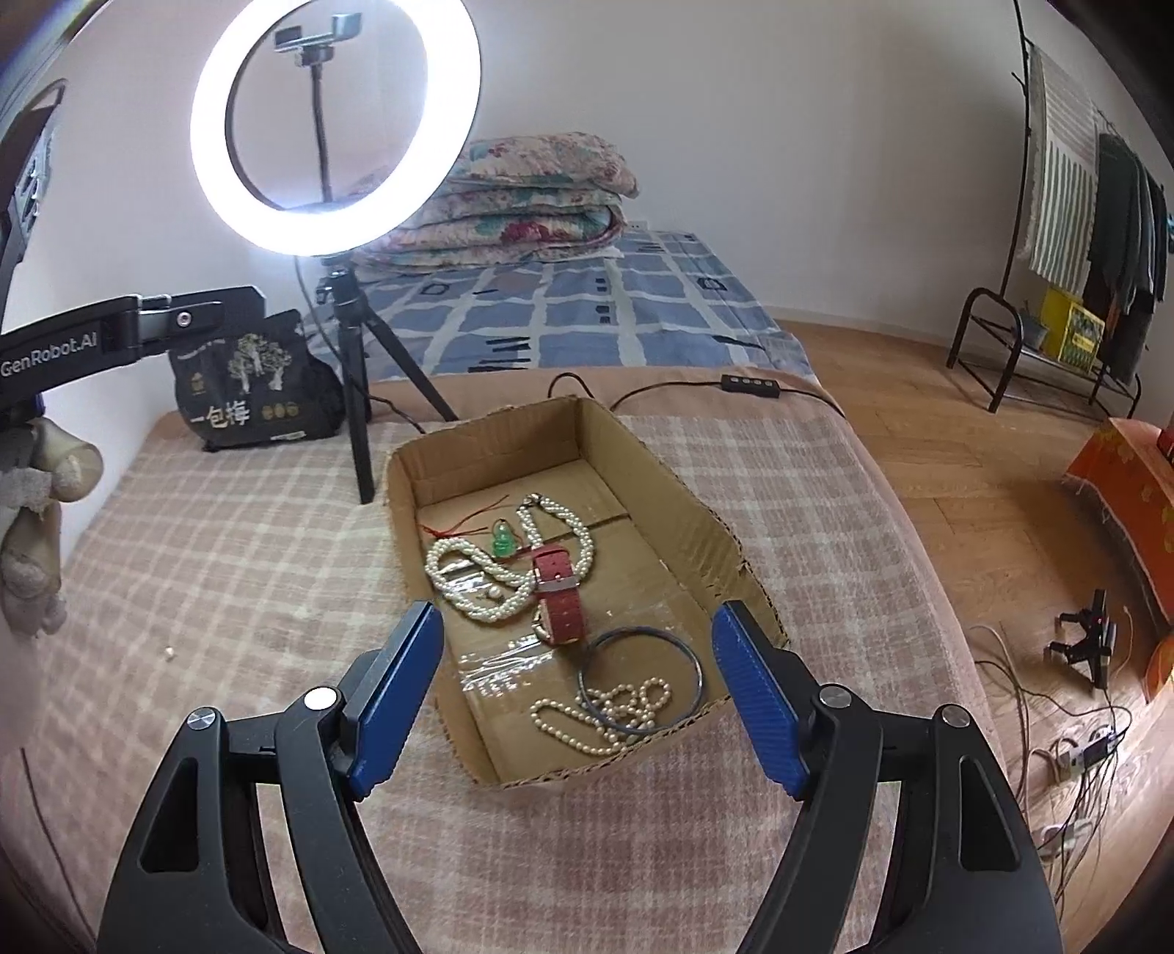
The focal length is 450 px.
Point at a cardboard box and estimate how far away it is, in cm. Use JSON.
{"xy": [670, 561], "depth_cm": 30.0}
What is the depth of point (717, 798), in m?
0.19
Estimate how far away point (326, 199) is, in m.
0.26
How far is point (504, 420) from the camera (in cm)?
35.1
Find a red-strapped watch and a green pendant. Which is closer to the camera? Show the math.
Red-strapped watch: at (560, 604), depth ≈ 22.8 cm
Green pendant: at (503, 534), depth ≈ 32.1 cm
Depths: 22.8 < 32.1
Closer to the camera: red-strapped watch
